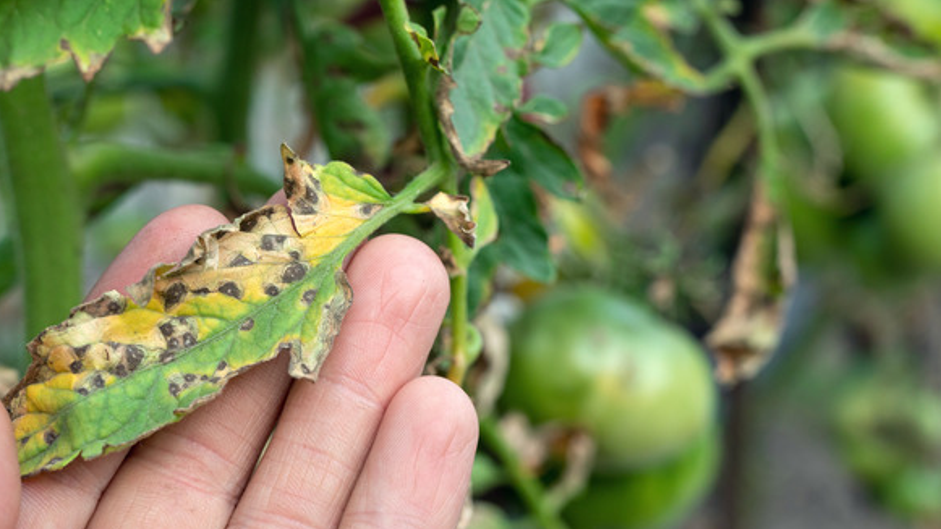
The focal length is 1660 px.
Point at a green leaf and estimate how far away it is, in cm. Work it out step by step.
Position in the image: (200, 322)
Endpoints: (18, 442), (387, 196)
Size in pixels = √((387 - 18)² + (442 - 196)²) = 443 px
Physical size ≈ 8.5 cm
Depth = focal length × physical size / size in pixels = 1660 × 8.5 / 443 = 31.9 cm
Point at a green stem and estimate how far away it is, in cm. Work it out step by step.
Position in the image: (41, 204)
Endpoints: (25, 81), (57, 321)
Size in pixels = √((57 - 25)² + (321 - 81)²) = 242 px
Physical size ≈ 5.5 cm
Depth = focal length × physical size / size in pixels = 1660 × 5.5 / 242 = 37.7 cm
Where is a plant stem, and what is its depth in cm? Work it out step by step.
Position in the image: (166, 167)
Endpoints: (72, 162), (281, 181)
Size in pixels = √((281 - 72)² + (181 - 162)²) = 210 px
Physical size ≈ 5.1 cm
Depth = focal length × physical size / size in pixels = 1660 × 5.1 / 210 = 40.3 cm
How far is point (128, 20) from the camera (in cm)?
31.0
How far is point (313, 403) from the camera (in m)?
0.34
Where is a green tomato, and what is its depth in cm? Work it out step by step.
Position in the image: (611, 376)
Endpoints: (512, 327), (708, 424)
Size in pixels = √((708 - 512)² + (424 - 327)²) = 219 px
Physical size ≈ 6.5 cm
Depth = focal length × physical size / size in pixels = 1660 × 6.5 / 219 = 49.3 cm
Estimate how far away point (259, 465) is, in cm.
34.1
